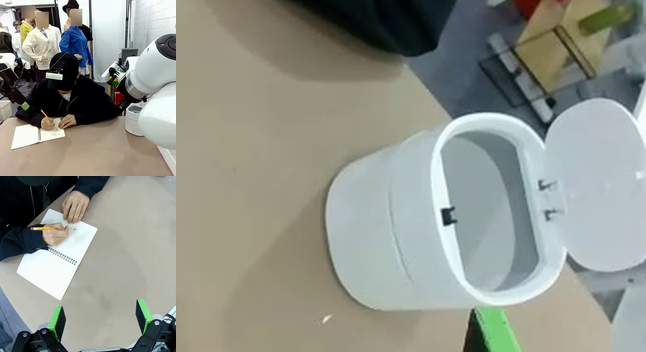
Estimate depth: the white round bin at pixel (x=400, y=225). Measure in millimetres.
395 mm
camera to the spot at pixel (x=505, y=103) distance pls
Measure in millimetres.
2065 mm
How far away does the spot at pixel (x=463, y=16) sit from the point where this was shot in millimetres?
2035 mm
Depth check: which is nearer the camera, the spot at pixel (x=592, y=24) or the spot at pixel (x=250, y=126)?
the spot at pixel (x=250, y=126)
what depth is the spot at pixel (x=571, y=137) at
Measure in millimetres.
412 mm
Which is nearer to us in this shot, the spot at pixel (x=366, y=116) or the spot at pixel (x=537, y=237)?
the spot at pixel (x=537, y=237)
